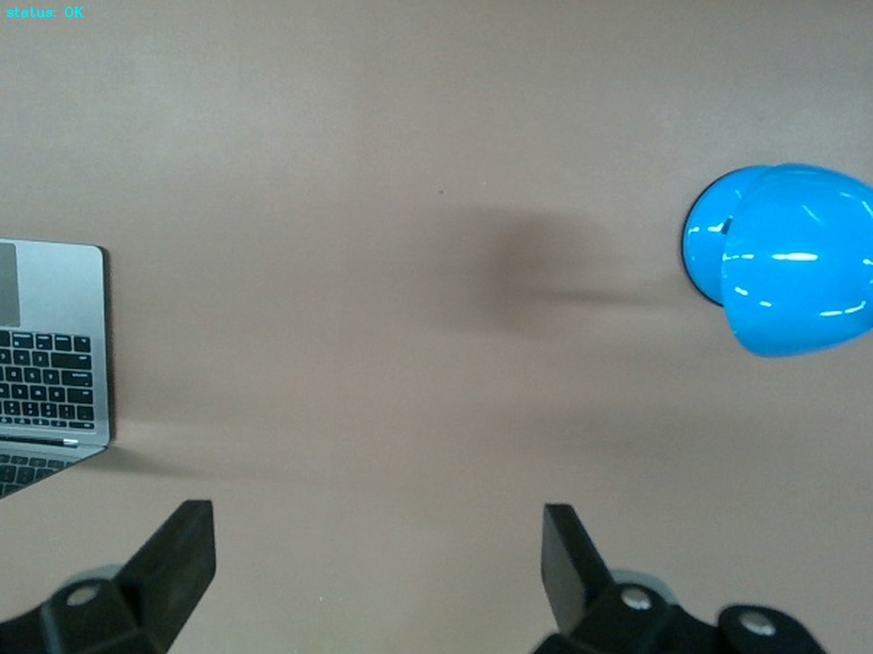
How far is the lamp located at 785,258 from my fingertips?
~27.0 cm.
